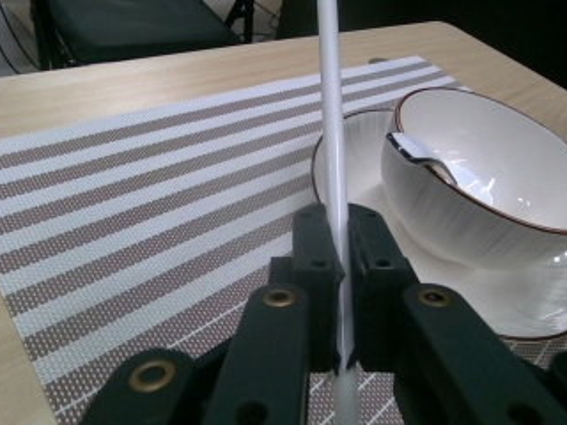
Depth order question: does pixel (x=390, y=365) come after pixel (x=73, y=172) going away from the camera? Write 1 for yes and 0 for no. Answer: 0
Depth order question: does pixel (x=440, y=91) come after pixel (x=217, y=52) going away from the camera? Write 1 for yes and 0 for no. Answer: 0
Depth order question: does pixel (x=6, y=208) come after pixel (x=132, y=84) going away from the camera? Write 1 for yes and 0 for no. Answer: 0
